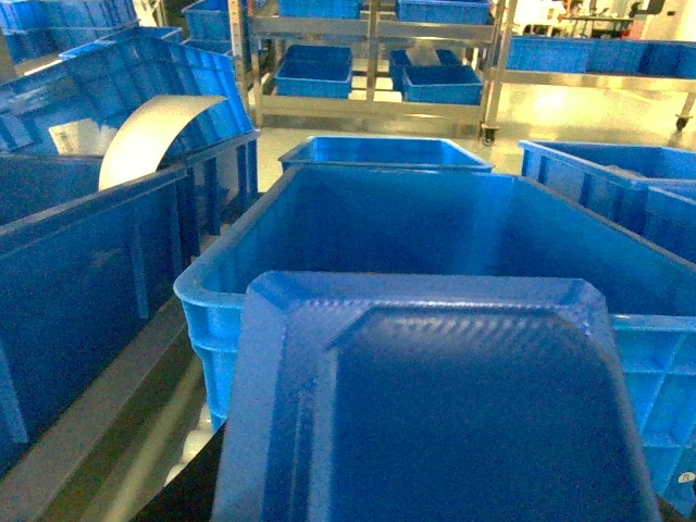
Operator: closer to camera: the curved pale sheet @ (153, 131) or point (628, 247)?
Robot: The closer one is point (628, 247).
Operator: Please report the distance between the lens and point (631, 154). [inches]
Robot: About 39.5 in.
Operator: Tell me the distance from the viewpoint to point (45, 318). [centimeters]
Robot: Somewhere near 33.0 cm.
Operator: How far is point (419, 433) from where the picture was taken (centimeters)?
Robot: Looks like 6.7 cm.
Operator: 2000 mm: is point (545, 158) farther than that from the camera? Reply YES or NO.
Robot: NO.
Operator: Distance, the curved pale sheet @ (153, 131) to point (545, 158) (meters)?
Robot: It's about 0.707 m.
